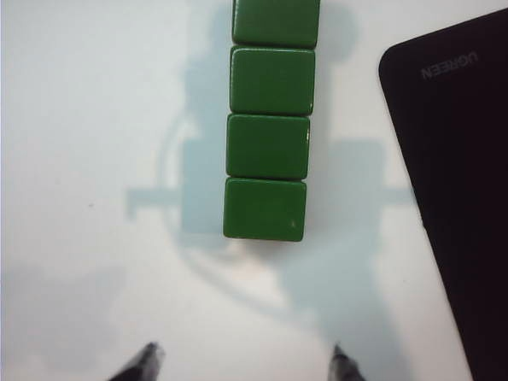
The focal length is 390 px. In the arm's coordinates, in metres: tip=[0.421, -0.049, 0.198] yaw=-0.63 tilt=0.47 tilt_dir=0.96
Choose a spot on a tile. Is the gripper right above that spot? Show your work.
Tile: pixel (262, 208)
Spot straight below the gripper: (267, 256)
Gap right in the picture ≈ -0.002 m
Gap up in the picture ≈ 0.033 m
Picture right, in the arm's axes = (cos(yaw), sin(yaw)) = (cos(-0.63), sin(-0.63)) = (0.808, -0.589)
Picture up, in the arm's axes = (-sin(yaw), cos(yaw)) = (0.589, 0.808)
Move = gap right · picture right + gap up · picture up = -0.002 · (0.808, -0.589) + 0.033 · (0.589, 0.808) = (0.018, 0.028) m
New position = tip + move = (0.421, -0.049) + (0.018, 0.028) = (0.439, -0.021) m
Distance to move = √(0.018² + 0.028²) = 0.033 m
Lined up (within 0.02 m)? 0.033 ≥ 0.02, so no
